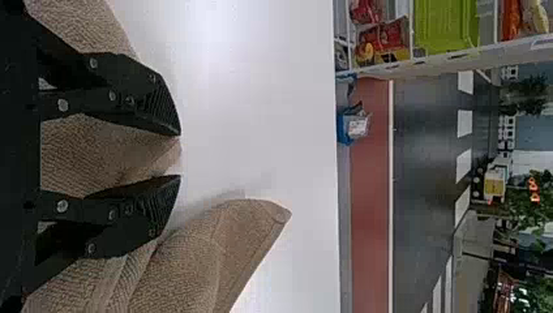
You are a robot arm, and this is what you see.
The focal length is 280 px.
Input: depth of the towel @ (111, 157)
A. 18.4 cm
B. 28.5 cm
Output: A
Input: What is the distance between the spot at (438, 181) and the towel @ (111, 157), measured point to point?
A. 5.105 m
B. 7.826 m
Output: A
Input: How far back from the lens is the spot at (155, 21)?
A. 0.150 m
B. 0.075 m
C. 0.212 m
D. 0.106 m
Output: C
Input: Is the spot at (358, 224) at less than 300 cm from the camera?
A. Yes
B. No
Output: A
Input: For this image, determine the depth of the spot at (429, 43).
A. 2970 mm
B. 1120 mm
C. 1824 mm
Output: B
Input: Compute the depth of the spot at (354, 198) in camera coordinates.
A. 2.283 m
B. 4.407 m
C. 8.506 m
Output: A
